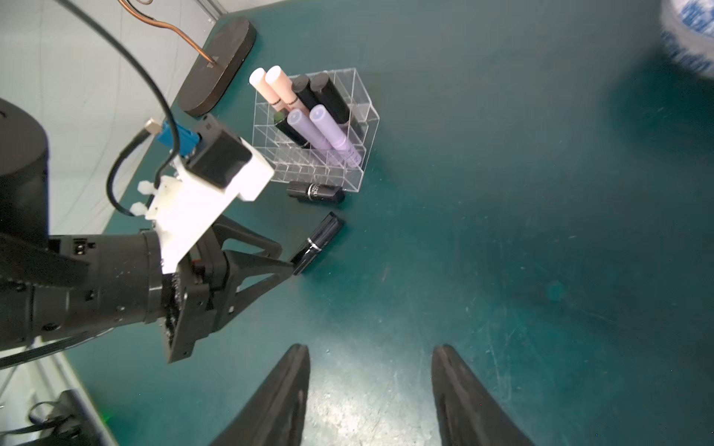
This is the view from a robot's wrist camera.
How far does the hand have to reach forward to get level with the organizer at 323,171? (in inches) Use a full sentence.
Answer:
The gripper's remaining advance to be level with the organizer at 323,171 is 9.8 in.
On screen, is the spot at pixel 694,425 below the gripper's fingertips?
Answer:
Yes.
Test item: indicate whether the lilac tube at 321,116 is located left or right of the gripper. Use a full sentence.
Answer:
To line up with the lilac tube at 321,116, the gripper must shift left.
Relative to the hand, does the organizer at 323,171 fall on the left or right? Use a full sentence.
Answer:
To bring the tool in line with the organizer at 323,171, nudge it left.
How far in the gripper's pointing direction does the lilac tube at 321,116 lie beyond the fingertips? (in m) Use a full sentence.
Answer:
The lilac tube at 321,116 lies ahead of the gripper tips, along the gripper axis, by 0.192 m.
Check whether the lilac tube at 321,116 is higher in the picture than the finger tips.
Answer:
Yes.
